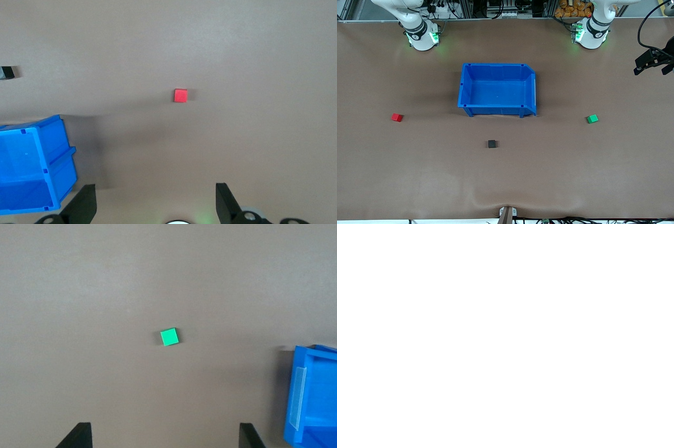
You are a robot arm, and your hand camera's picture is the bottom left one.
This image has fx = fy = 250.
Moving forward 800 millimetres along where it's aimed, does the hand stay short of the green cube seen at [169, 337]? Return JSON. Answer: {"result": false}
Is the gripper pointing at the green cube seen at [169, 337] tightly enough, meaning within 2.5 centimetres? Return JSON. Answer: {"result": false}
